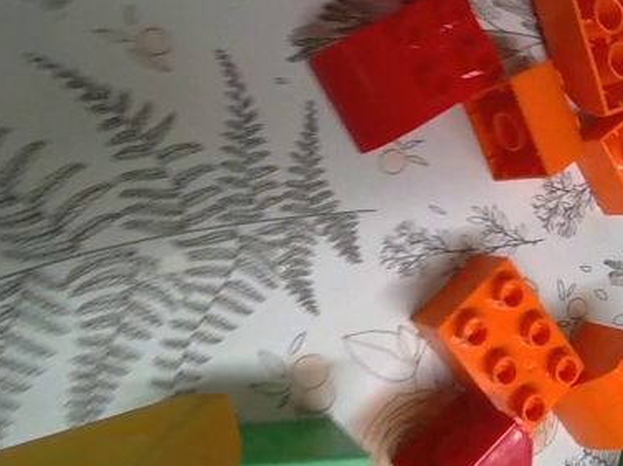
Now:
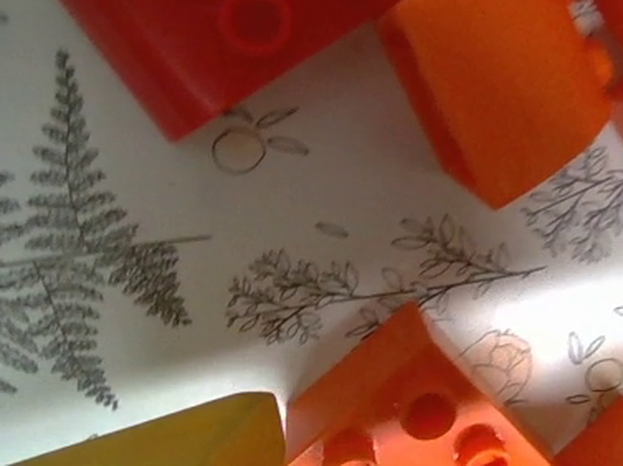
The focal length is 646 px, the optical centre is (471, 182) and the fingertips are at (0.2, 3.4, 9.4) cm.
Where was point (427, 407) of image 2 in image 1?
[510, 294]
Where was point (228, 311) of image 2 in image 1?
[381, 256]
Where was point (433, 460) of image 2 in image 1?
[513, 328]
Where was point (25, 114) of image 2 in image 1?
[288, 133]
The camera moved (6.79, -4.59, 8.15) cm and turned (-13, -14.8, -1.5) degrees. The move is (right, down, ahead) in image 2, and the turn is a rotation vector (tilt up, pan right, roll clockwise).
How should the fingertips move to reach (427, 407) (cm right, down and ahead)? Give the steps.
In image 1: (510, 294)
Lens distortion: small
Corrected for the turn = (510, 294) rotated by (13, 14.8, 1.5) degrees = (682, 151)
Parallax in y = 151 - 407 = -256 px
Pixels from centre = 151 - 182 = -31 px
Depth = (focal length × move down - pixels from centre × move ahead) / parallax = (646 × (-4.59) - (-31) × 8.15) / (-256) = (-2965.14 - (-252.65)) / (-256) = -2712.49 / (-256) = 10.6 cm
Right of the camera = (x - centre x) × depth / focal length = (427 - 471) × 10.6 / 646 = -0.7 cm
Down from the camera = (y - centre y) × depth / focal length = (407 - 182) × 10.6 / 646 = 3.7 cm
From the fingertips = (right, down, depth) - fingertips = (-0.7, 3.7, 10.6) - (0.2, 3.4, 9.4) = (-0.9, 0.3, 1.2) cm
Between the fingers? maybe
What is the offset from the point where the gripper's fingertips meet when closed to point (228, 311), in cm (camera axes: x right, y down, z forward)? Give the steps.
In image 1: (381, 256)
Lens distortion: small
Corrected for the turn = (381, 256) rotated by (13, 14.8, 1.5) degrees = (550, 108)
Parallax in x = 550 - 228 = 322 px
Pixels from centre = 550 - 471 = 79 px
Depth = (focal length × move right - pixels from centre × move ahead) / parallax = (646 × 6.79 - 79 × 8.15) / 322 = (4386.34 - 643.85) / 322 = 3742.49 / 322 = 11.6 cm
Right of the camera = (x - centre x) × depth / focal length = (228 - 471) × 11.6 / 646 = -4.4 cm
Down from the camera = (y - centre y) × depth / focal length = (311 - 182) × 11.6 / 646 = 2.3 cm
From the fingertips = (right, down, depth) - fingertips = (-4.4, 2.3, 11.6) - (0.2, 3.4, 9.4) = (-4.6, -1.1, 2.2) cm
Between the fingers? no
